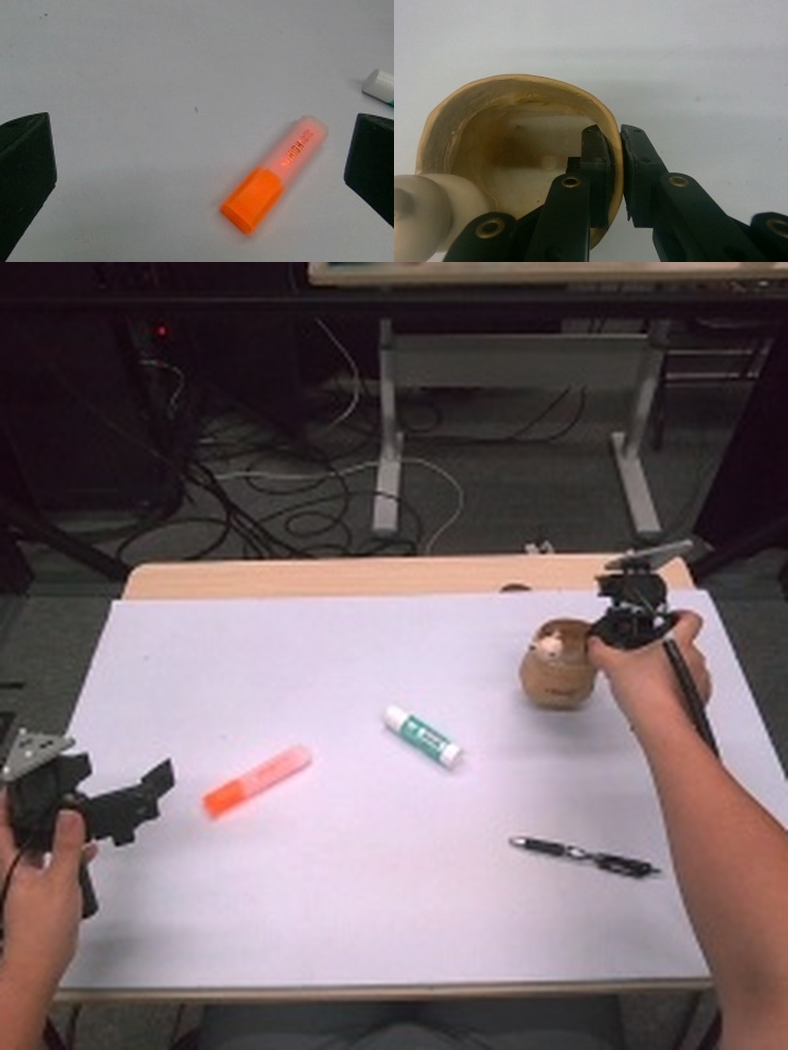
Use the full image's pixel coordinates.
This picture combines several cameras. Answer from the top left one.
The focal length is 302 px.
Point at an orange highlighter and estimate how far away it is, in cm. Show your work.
Pixel: (275, 173)
Edges: (262, 161), (287, 183)
Size in pixels = √((287 - 262)² + (183 - 161)²) = 33 px
Actual size ≈ 2.2 cm
Distance = focal length × actual size / size in pixels = 302 × 2.2 / 33 = 20.1 cm
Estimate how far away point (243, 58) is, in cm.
30.1
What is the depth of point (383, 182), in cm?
8.0
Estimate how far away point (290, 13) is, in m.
0.386
